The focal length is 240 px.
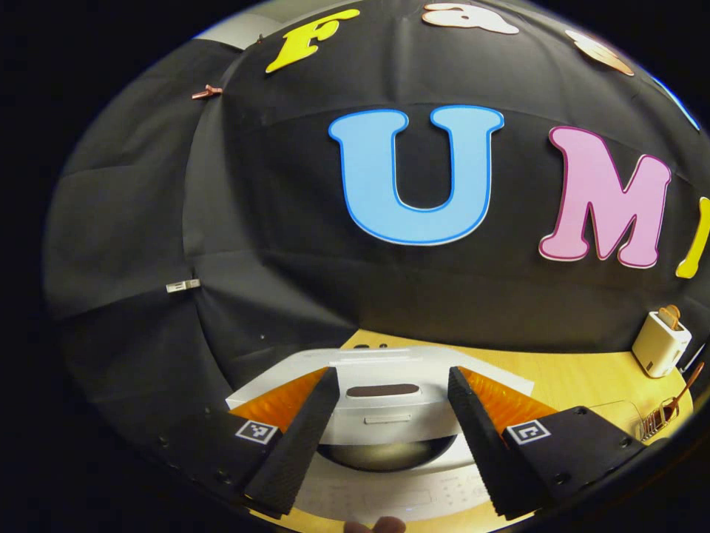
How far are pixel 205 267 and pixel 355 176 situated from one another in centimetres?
51.2

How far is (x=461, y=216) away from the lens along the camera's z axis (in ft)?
1.299

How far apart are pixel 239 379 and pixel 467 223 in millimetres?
864

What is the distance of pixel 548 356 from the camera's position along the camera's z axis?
463 mm

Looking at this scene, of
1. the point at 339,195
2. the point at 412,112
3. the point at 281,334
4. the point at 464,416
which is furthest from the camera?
the point at 281,334

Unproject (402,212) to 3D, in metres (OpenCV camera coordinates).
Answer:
(0.090, -0.119, 0.443)

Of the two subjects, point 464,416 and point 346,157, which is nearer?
point 464,416

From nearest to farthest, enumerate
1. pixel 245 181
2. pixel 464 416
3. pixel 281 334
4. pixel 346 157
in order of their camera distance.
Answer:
pixel 464 416, pixel 346 157, pixel 245 181, pixel 281 334

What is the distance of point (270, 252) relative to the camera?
25.86 inches

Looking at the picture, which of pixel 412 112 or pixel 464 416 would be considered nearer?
pixel 464 416

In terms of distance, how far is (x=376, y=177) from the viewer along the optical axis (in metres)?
0.434

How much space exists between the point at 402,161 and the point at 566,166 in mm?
311

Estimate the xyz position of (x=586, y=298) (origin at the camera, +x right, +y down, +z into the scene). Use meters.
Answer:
(0.518, 0.081, 0.340)

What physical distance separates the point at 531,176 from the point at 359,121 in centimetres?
34.7

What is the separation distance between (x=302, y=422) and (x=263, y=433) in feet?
0.081

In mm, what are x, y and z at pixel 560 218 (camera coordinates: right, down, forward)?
(368, -106, 304)

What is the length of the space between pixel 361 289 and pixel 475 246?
0.979 ft

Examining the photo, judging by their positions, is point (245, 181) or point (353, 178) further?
point (245, 181)

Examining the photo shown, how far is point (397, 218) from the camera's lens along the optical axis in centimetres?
45.2

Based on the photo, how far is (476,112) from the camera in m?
0.292

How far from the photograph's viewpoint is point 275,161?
0.516 metres

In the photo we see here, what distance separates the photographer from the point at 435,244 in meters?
0.437

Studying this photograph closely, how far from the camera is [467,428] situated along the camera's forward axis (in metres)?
0.082
